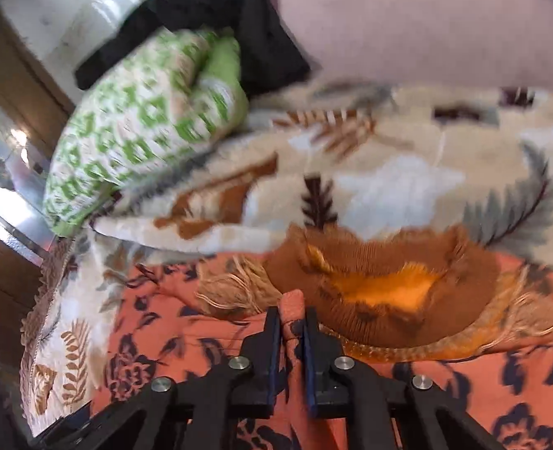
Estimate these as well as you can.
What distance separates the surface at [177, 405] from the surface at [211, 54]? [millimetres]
405 millimeters
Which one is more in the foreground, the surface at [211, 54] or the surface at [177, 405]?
The surface at [177, 405], it seems.
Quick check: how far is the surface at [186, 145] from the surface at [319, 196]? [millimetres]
Best guess: 174 millimeters.
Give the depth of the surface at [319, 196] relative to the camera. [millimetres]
Approximately 205 millimeters.
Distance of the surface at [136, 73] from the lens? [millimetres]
The surface at [136, 73] sits about 262 millimeters away.
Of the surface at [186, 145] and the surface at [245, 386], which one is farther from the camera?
The surface at [186, 145] is more distant.
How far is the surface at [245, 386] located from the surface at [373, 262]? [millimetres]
Just about 120 millimeters.
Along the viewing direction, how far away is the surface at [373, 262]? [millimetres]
Approximately 159 millimeters.
